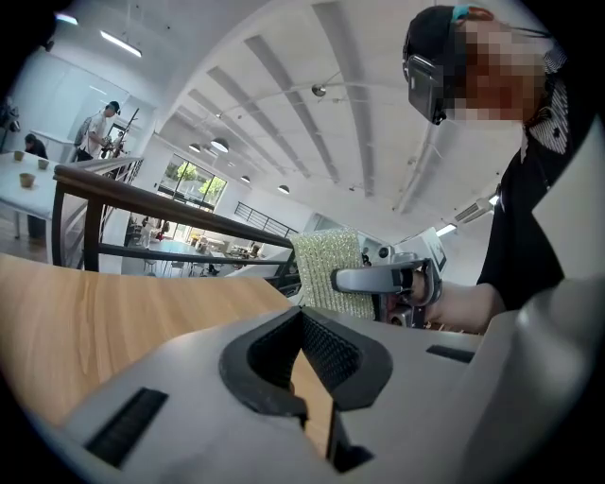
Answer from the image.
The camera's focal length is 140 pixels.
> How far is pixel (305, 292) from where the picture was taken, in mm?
152 mm
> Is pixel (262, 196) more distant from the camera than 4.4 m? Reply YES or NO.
YES
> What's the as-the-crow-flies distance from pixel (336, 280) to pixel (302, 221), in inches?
256.9 in
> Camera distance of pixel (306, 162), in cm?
536.1 cm
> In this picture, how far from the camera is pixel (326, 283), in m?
0.156 m
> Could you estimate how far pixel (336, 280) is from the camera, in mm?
146 mm
